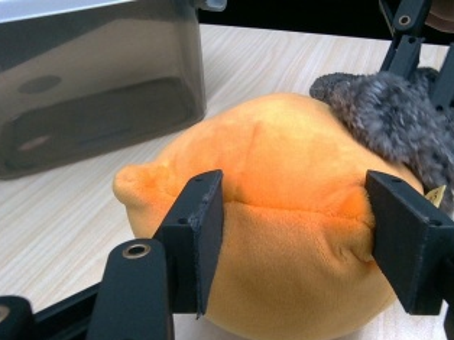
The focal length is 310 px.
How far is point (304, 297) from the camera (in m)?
0.09
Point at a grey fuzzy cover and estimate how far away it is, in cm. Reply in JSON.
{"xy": [379, 103], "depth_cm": 12.6}
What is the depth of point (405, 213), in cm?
7.4
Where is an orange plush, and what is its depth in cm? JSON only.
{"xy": [301, 290], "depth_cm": 9.0}
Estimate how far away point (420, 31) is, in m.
0.15
